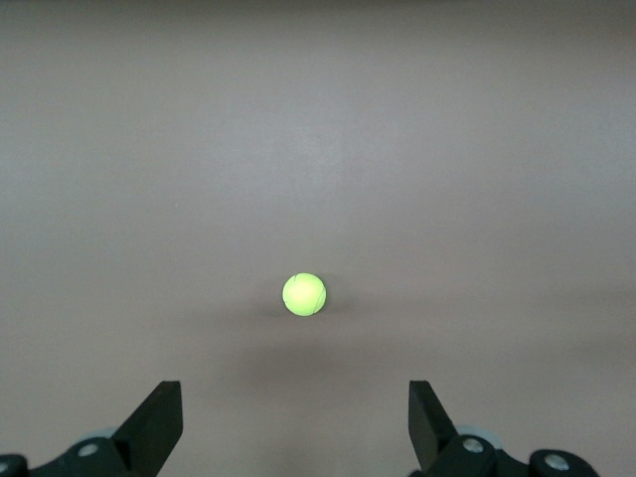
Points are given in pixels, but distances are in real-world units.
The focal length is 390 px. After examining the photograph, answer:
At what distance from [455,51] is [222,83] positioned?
1.117ft

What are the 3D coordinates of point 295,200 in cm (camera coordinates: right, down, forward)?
(-3.8, -6.4, 57.7)

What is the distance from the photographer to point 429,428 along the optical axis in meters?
0.119

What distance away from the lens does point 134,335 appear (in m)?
0.531

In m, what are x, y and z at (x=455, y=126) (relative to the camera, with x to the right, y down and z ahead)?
(0.198, -0.171, 0.564)

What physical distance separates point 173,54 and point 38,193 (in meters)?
0.293

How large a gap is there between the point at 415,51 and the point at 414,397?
540 mm

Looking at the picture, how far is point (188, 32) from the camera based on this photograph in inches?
21.60

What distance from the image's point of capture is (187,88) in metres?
0.559

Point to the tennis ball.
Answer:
(303, 294)

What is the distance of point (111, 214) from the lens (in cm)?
58.1

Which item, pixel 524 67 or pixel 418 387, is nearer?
pixel 418 387

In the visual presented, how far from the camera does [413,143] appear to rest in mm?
567

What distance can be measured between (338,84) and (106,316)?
1.629 feet

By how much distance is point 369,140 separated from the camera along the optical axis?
0.567m

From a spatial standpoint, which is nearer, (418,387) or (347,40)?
(418,387)

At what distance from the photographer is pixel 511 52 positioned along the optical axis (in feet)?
1.808
